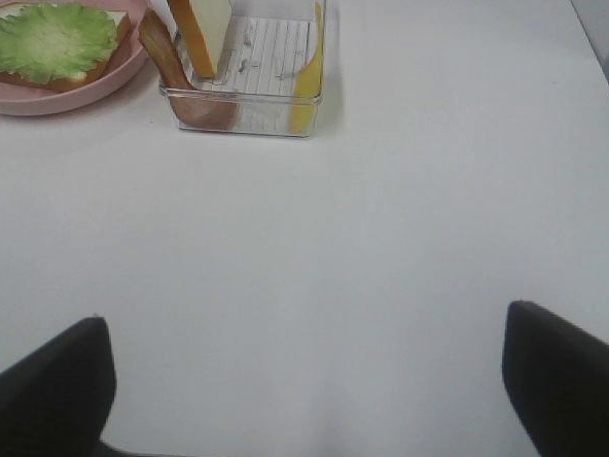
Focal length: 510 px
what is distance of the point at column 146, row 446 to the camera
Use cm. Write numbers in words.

Thirty-one centimetres.

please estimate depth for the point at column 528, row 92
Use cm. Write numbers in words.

Forty-nine centimetres.

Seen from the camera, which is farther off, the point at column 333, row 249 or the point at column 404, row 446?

The point at column 333, row 249.

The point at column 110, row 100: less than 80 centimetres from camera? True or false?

True.

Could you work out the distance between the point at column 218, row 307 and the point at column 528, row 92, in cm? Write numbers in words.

Thirty-six centimetres.

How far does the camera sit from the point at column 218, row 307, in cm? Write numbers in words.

Thirty-six centimetres.

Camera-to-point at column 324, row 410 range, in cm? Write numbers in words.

Thirty-two centimetres.

